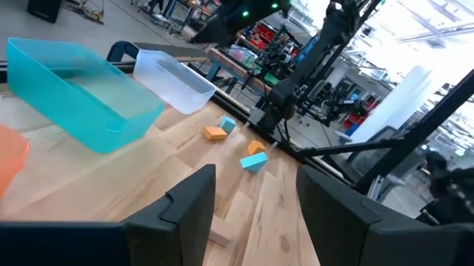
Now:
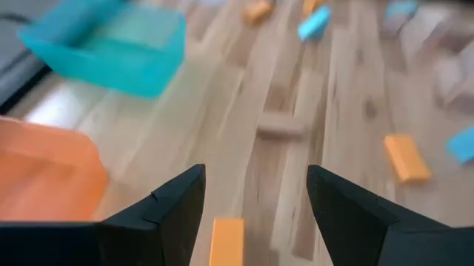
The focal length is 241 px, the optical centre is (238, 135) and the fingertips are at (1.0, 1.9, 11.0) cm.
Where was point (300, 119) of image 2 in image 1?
[228, 227]
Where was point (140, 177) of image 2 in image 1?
[47, 217]
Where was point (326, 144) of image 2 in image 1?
[246, 259]
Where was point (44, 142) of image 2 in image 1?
out of view
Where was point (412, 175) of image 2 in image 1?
out of view
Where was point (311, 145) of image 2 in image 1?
[233, 255]
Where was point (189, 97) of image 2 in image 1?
[134, 167]
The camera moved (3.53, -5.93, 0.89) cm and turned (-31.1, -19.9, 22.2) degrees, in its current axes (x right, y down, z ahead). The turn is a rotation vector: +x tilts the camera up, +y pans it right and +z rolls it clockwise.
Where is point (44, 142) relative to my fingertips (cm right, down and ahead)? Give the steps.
Match in image 1: out of view, so can't triangulate
Estimated depth ≈ 26.1 cm
Right of the camera ≈ -21.3 cm
Down from the camera ≈ 0.9 cm
Offset = (right, down, depth) − fingertips = (-21.3, 0.9, 26.1) − (1.0, 1.9, 11.0) = (-22.3, -1.0, 15.1) cm
Between the fingers? no
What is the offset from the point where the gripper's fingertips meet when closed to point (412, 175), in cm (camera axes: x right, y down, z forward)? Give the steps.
Match in image 1: out of view, so can't triangulate
Estimated depth ≈ 28.0 cm
Right of the camera ≈ 20.5 cm
Down from the camera ≈ 4.8 cm
Offset = (right, down, depth) − fingertips = (20.5, 4.8, 28.0) − (1.0, 1.9, 11.0) = (19.5, 2.9, 17.0) cm
Between the fingers? no
